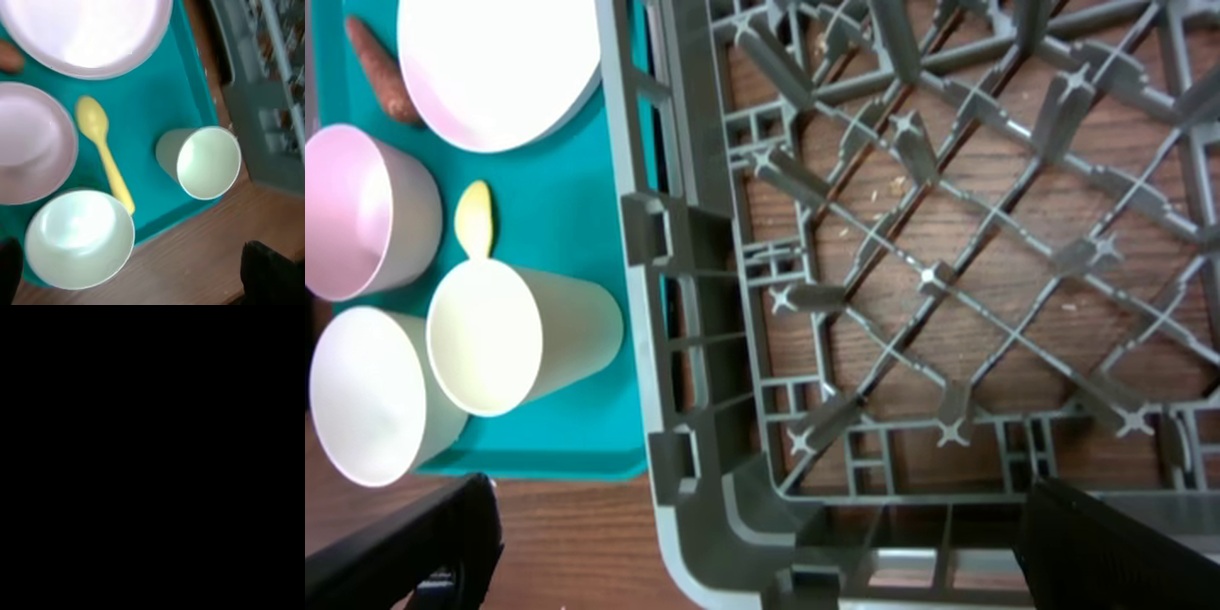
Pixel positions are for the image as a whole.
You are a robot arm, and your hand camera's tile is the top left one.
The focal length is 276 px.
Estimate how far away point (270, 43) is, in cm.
27.7
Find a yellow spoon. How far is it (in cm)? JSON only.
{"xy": [102, 148], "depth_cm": 33.2}
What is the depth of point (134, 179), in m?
0.358
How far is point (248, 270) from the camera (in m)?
0.090
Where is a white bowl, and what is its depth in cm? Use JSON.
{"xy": [80, 237], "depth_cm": 33.2}
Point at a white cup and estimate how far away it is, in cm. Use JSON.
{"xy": [201, 161], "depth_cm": 31.4}
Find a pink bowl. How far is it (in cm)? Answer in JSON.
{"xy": [10, 139], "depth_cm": 29.9}
